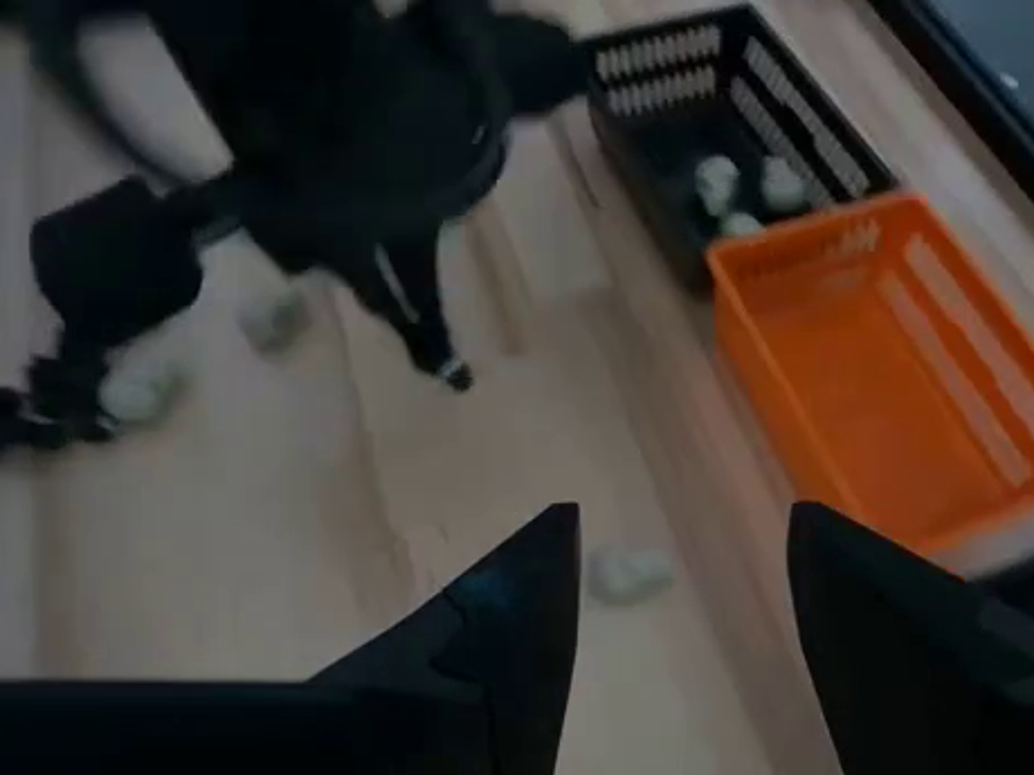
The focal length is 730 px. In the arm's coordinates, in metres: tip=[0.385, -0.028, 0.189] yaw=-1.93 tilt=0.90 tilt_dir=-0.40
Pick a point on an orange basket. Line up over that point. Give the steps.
Orange basket: at (931, 427)
Going straight down, the gripper lands at: (613, 720)
Gap right in the picture ~ 0.151 m
Gap up in the picture ~ 0.129 m
Picture right, in the arm's axes = (cos(yaw), sin(yaw)) = (cos(-1.93), sin(-1.93)) = (-0.352, -0.936)
Picture up, in the arm's axes = (-sin(yaw), cos(yaw)) = (0.936, -0.352)
Move = gap right * picture right + gap up * picture up = 0.151 * (-0.352, -0.936) + 0.129 * (0.936, -0.352) = (0.068, -0.187) m
Target = tip + move = (0.385, -0.028) + (0.068, -0.187) = (0.453, -0.215) m
Distance to move = sqrt(0.068**2 + (-0.187)**2) = 0.199 m
Lined up before moving (within 0.02 m)? 0.199 >= 0.02, so no
